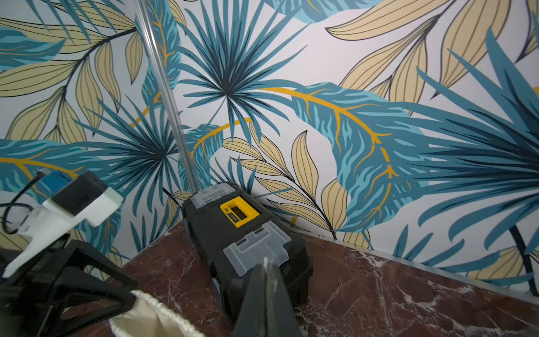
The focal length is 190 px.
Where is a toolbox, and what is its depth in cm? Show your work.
Position in the image: (236, 233)
Edges: (207, 266), (291, 229)
Size in the image = √((291 - 207)² + (266 - 229)²) = 92 px
True size ≈ 19.7 cm
Depth = focal length · true size / size in the image = 190 · 19.7 / 92 = 40.7 cm
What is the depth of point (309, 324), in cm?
42.8
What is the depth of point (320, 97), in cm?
51.5
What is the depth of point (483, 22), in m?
0.335
